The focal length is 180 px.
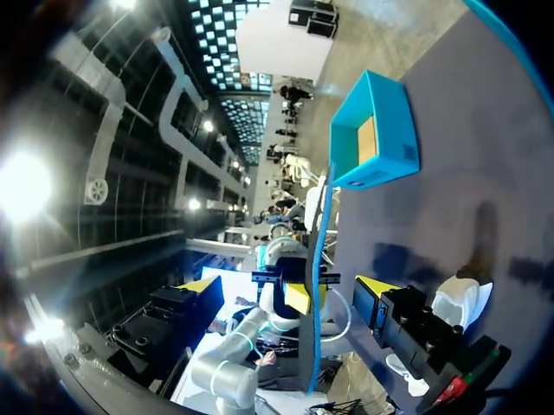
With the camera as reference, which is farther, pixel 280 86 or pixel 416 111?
pixel 280 86

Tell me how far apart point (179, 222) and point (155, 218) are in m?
1.18

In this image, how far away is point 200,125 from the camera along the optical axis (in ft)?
18.84

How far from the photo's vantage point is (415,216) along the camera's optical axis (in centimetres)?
38.7

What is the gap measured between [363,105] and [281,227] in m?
3.14

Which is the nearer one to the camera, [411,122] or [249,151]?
[411,122]

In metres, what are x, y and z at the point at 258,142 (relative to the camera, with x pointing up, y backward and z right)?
(2.951, -7.160, -1.298)

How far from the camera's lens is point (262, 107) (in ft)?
21.00

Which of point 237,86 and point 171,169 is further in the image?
point 237,86

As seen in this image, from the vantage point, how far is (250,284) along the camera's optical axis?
5.986ft

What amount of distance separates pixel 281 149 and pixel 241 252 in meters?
4.03

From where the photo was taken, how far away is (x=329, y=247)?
3.10 meters

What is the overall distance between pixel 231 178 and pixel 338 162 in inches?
270.89

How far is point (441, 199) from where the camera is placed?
30.2 cm

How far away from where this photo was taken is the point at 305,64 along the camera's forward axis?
4136 millimetres

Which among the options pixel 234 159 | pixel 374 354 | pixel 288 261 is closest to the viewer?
pixel 288 261

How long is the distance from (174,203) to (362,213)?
609.9 centimetres

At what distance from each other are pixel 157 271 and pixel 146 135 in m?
4.00

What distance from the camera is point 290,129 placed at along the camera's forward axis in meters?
6.54

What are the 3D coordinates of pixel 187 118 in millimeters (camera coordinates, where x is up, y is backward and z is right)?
(3227, -4887, -3472)

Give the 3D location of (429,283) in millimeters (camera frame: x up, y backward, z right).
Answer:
(-161, -302, 321)

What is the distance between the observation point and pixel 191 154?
18.467 ft

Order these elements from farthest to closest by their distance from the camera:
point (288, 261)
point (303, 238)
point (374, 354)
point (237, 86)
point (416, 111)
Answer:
1. point (237, 86)
2. point (303, 238)
3. point (374, 354)
4. point (416, 111)
5. point (288, 261)
